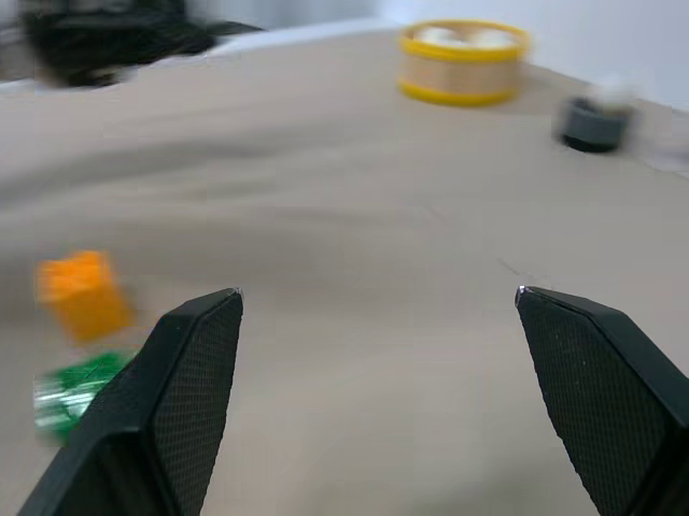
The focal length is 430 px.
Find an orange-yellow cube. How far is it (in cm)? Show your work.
Position in the image: (78, 287)
Opposite edges: (64, 260), (100, 337)
Span in pixels = √((100 − 64)² + (337 − 260)²) = 85 px
Actual span ≈ 4.7 cm
Distance from the camera = focal length × actual span / span in pixels = 430 × 4.7 / 85 = 23.8 cm
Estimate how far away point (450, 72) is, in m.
0.51
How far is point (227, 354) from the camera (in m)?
0.09
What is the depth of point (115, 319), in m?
0.24
